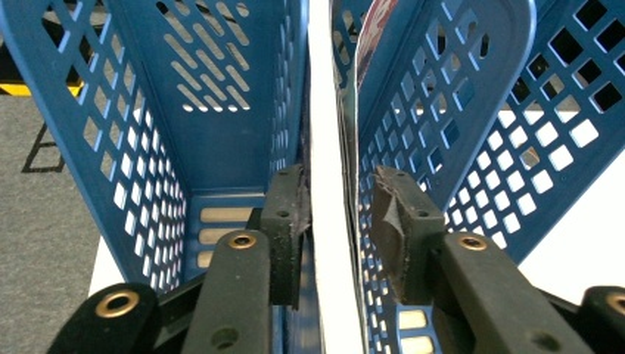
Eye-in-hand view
the spot at pixel (115, 44) camera distance - 0.162 m.
closest between the spot at pixel (407, 18) and the spot at pixel (230, 108) - The spot at pixel (407, 18).
depth at the spot at pixel (182, 65) - 0.205 m.
